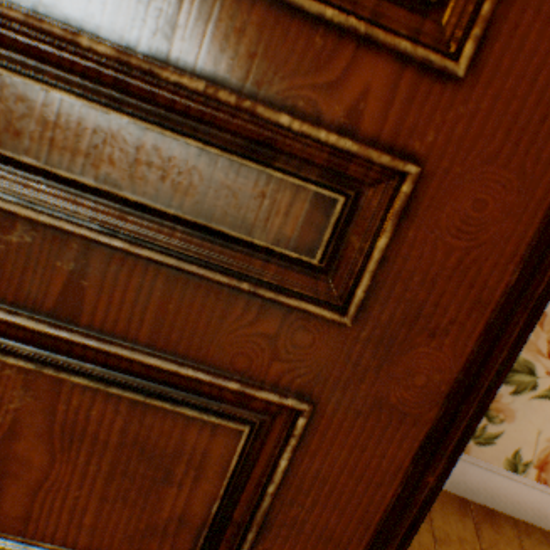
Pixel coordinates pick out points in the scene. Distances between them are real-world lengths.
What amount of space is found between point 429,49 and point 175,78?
309 millimetres

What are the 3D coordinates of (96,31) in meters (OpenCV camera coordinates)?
(-0.21, -0.29, 0.64)

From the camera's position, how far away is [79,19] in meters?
0.64

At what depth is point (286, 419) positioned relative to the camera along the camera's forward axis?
841 millimetres

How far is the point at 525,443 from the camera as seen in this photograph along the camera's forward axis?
183cm

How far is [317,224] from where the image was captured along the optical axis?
0.71 m

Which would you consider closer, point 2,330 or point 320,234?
point 320,234

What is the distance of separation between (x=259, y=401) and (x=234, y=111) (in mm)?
427

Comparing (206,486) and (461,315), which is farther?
(206,486)

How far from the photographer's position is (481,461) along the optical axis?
1883 mm

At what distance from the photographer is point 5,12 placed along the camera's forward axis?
24.7 inches

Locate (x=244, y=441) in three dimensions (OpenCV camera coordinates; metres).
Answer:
(-0.04, 0.26, 0.85)

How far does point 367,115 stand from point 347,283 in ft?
0.76

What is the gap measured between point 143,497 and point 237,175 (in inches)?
21.4

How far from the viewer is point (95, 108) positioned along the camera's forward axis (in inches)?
26.3

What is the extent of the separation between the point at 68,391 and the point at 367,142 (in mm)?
557

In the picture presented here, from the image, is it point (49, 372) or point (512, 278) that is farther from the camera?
point (49, 372)

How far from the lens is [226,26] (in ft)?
2.08

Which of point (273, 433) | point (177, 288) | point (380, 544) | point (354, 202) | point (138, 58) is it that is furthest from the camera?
point (380, 544)

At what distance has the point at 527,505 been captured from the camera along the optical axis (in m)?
1.90

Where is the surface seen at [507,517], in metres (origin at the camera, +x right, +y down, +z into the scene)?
(0.84, 0.87, 1.91)

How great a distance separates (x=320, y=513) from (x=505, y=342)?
1.37 ft

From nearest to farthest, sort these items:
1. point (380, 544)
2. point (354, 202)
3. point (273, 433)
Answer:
point (354, 202), point (273, 433), point (380, 544)
